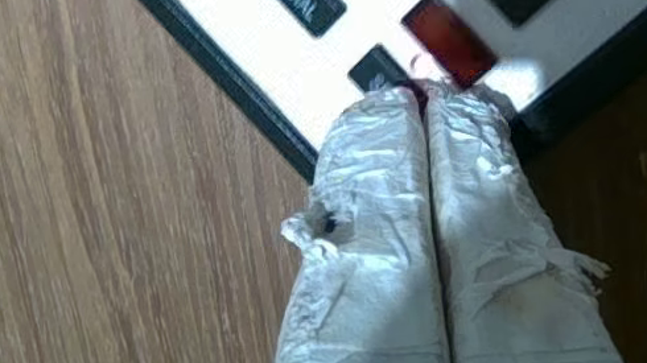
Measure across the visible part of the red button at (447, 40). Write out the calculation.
Physical span ≈ 1.5 cm
Edge pixels: (414, 6), (483, 77)
Span in the image = √((483 - 414)² + (77 - 6)²) = 99 px
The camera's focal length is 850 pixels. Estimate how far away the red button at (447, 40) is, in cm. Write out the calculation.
Depth = focal length × physical span / span in the image = 850 × 1.5 / 99 = 12.9 cm
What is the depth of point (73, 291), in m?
0.206
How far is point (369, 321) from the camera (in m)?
0.087
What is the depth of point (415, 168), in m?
0.105
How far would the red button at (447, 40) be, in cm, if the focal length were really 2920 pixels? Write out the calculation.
Depth = focal length × physical span / span in the image = 2920 × 1.5 / 99 = 44.2 cm
